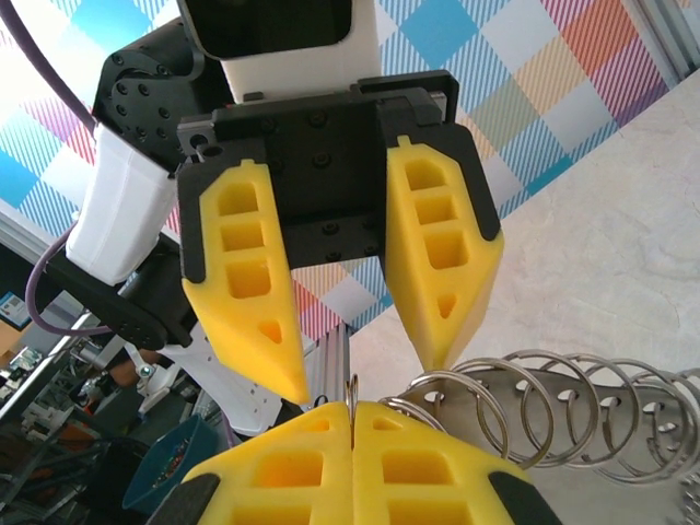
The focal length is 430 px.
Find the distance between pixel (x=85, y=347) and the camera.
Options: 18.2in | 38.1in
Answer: 38.1in
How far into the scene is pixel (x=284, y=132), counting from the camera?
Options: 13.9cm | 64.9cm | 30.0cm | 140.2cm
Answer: 13.9cm
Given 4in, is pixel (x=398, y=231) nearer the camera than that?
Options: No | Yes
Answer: No
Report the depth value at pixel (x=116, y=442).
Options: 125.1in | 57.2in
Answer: 125.1in
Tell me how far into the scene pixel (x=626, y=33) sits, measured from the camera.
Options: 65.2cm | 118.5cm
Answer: 65.2cm
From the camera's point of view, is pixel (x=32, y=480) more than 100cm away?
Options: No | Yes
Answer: Yes
